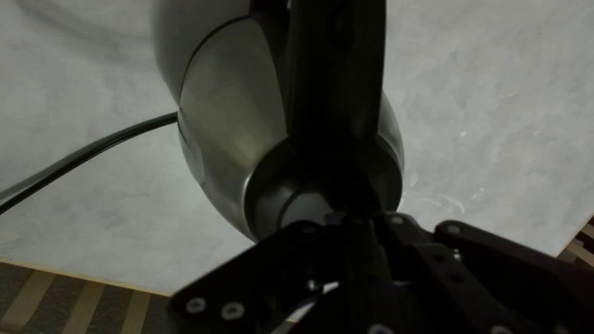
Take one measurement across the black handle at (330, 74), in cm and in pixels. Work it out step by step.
Actual span ≈ 4.1 cm
Opposite edges: (287, 73), (382, 77)
Apparent span = sqrt((382 - 287)^2 + (77 - 73)^2) = 95 px
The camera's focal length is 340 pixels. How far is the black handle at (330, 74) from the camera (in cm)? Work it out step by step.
Distance = focal length * actual span / apparent span = 340 * 4.1 / 95 = 14.7 cm
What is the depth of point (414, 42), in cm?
38.4
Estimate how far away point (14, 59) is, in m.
0.303
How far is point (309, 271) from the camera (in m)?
0.122
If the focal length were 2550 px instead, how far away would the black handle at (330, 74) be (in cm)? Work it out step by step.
Distance = focal length * actual span / apparent span = 2550 * 4.1 / 95 = 110.1 cm
